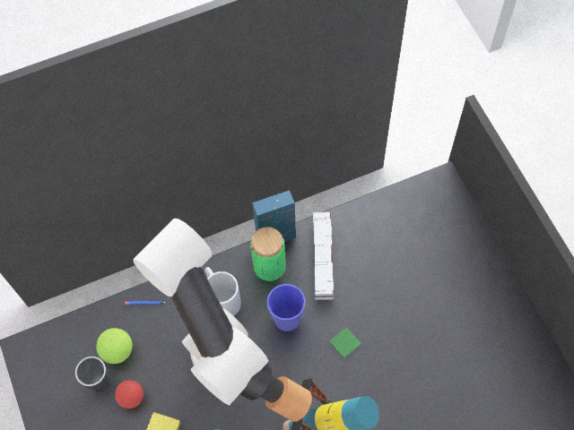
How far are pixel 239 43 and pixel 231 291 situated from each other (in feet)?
1.871

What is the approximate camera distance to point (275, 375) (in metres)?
2.047

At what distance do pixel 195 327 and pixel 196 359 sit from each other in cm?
41.6

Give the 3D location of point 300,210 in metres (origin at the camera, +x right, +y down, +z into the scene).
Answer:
(0.041, -0.016, 2.897)

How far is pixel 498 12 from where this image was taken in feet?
9.681

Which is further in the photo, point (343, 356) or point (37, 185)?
point (37, 185)

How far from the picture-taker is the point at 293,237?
2184mm

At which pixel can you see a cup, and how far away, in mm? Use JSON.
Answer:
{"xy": [286, 305], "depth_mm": 2103}

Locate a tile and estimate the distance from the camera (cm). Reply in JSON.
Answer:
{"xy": [345, 342], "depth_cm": 207.2}

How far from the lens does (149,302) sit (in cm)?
212.1

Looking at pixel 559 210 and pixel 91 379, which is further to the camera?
pixel 559 210

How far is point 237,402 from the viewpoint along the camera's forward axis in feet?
6.637

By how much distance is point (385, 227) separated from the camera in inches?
86.51

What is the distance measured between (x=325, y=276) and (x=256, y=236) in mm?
197

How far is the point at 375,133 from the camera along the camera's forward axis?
2.720 metres

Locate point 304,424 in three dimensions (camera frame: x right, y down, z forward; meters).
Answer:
(0.034, 0.410, 1.794)

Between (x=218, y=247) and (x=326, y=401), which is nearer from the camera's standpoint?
(x=326, y=401)

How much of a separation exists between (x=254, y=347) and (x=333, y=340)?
462 millimetres

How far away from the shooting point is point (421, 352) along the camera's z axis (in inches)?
81.18
